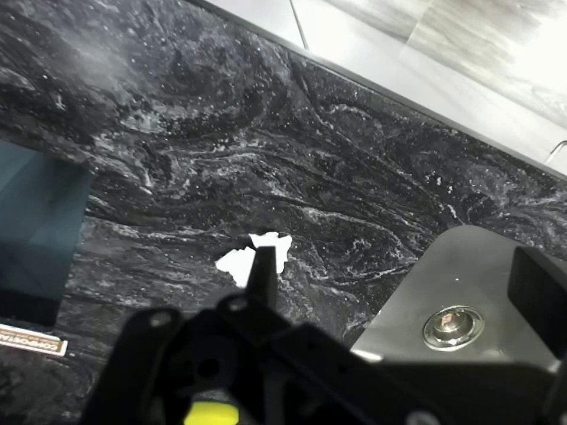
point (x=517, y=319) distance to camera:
57.6 centimeters
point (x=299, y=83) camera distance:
38.6 centimeters
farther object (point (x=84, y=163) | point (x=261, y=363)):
point (x=84, y=163)
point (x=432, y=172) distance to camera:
44.1 centimeters
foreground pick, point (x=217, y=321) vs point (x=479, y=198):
point (x=217, y=321)
